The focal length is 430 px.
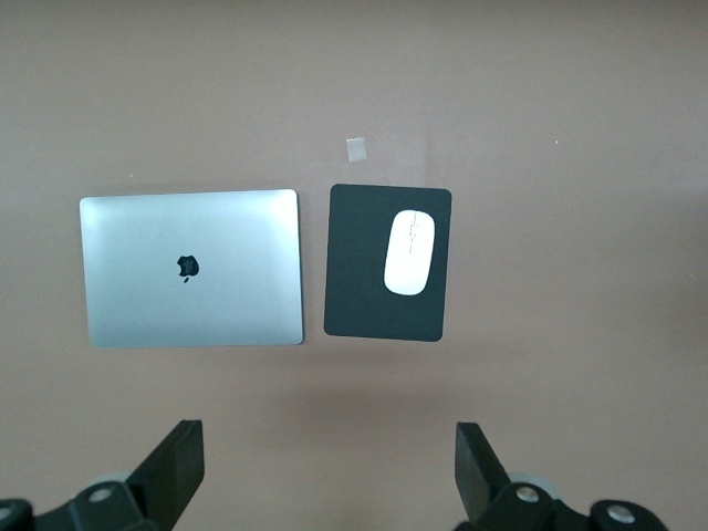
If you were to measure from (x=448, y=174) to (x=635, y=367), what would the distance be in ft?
1.21

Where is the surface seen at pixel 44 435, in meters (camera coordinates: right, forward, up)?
(-0.464, 0.630, -0.245)

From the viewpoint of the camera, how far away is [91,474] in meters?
0.63

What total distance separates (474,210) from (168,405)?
51.3cm

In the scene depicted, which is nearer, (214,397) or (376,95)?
(376,95)

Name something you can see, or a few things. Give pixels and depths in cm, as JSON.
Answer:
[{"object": "mat", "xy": [360, 277], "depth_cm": 59.1}, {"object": "laptop", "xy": [190, 268], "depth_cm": 59.0}]

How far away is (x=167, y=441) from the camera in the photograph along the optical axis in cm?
13.3

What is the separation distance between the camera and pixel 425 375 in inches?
23.50

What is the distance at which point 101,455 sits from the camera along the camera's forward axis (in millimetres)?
628

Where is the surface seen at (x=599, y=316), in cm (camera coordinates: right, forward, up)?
(32.9, 58.0, -6.4)

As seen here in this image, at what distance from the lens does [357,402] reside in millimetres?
604

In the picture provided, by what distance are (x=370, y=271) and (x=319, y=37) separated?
0.32 m

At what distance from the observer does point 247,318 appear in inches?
23.33

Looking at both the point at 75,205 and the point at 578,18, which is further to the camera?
the point at 75,205

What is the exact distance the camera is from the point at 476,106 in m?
0.57

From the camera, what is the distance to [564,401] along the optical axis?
591 millimetres

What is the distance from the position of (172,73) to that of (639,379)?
767 millimetres
